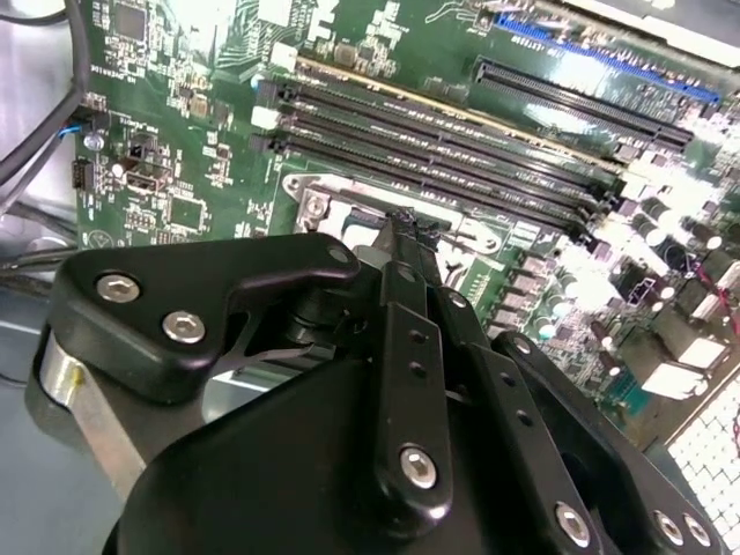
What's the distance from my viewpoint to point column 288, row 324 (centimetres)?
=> 10.7 centimeters
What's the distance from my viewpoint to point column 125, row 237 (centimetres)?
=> 22.1 centimeters
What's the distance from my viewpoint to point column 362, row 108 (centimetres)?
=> 18.1 centimeters
